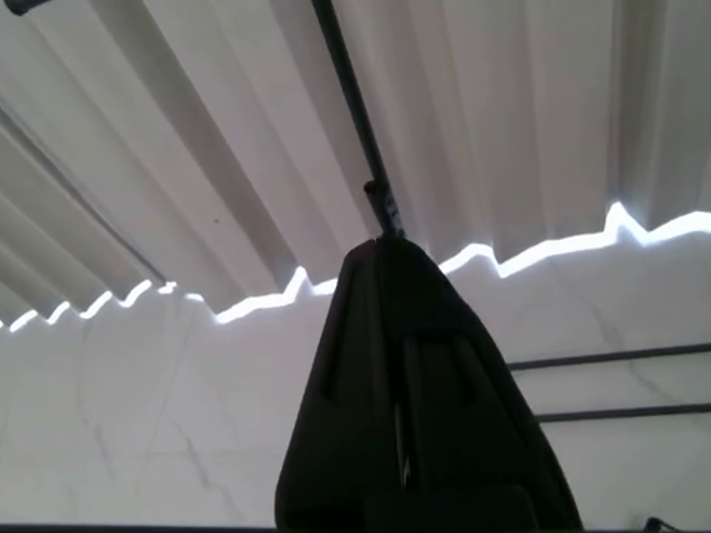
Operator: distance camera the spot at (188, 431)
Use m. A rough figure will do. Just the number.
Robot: 1.4
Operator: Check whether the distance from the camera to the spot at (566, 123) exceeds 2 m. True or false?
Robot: False.
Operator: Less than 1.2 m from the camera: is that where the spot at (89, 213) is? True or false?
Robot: False.
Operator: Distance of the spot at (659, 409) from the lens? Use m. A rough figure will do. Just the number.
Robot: 1.1
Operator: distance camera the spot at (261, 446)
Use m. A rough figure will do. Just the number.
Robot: 1.3
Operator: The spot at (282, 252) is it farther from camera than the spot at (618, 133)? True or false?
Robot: True.
